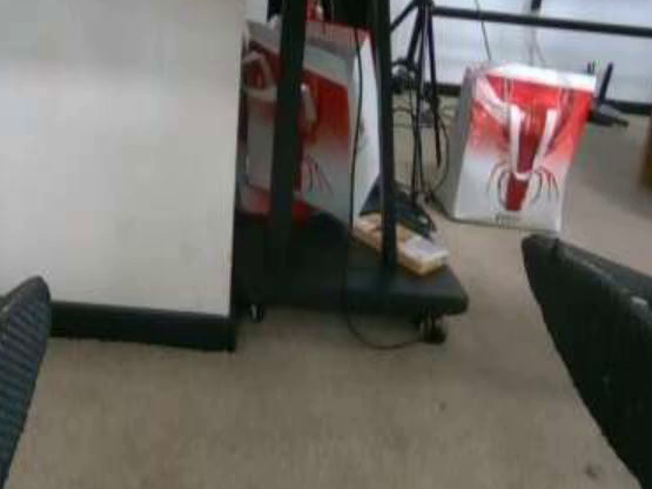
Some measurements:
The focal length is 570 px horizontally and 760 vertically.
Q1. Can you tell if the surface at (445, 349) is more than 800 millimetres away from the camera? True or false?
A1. True

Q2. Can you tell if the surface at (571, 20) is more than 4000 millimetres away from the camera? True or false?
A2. False

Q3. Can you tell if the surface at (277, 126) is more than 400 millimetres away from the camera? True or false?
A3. True

